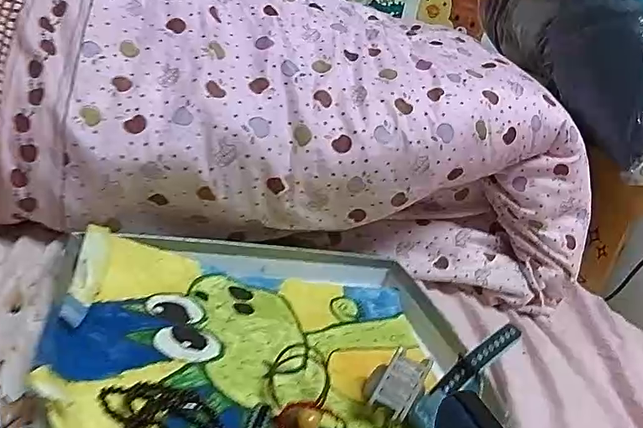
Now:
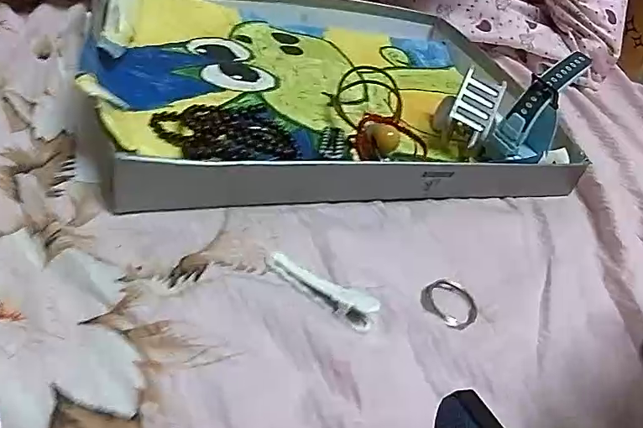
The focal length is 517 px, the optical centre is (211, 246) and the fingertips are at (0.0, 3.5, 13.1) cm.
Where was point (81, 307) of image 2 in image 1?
out of view
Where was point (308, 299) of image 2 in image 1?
out of view
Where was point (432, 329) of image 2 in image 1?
out of view
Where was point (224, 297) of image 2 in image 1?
out of view
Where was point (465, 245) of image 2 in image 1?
out of view
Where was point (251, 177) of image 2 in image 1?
out of view
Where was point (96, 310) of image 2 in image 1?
out of view
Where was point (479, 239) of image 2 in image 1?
out of view
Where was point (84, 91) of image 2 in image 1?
[36, 386]
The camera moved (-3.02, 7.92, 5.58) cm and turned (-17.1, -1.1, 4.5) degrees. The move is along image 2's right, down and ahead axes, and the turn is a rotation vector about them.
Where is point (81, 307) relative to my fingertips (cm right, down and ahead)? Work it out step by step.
Same point in image 1: out of view, so can't triangulate
Estimated depth: about 20.7 cm
Right of the camera: about -5.4 cm
Down from the camera: about 2.5 cm
Offset = (right, down, depth) - fingertips = (-5.4, 2.5, 20.7) - (0.0, 3.5, 13.1) = (-5.4, -1.0, 7.6) cm
If I closed now, would that point be between the fingertips? no
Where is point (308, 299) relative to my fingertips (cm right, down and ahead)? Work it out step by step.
Same point in image 1: out of view, so can't triangulate
Estimated depth: about 22.3 cm
Right of the camera = (x - centre x) * depth / focal length = (308 - 211) * 22.3 / 517 = 4.2 cm
Down from the camera = (y - centre y) * depth / focal length = (299 - 246) * 22.3 / 517 = 2.3 cm
Offset = (right, down, depth) - fingertips = (4.2, 2.3, 22.3) - (0.0, 3.5, 13.1) = (4.2, -1.2, 9.2) cm
If I closed now, would that point be between the fingertips? no
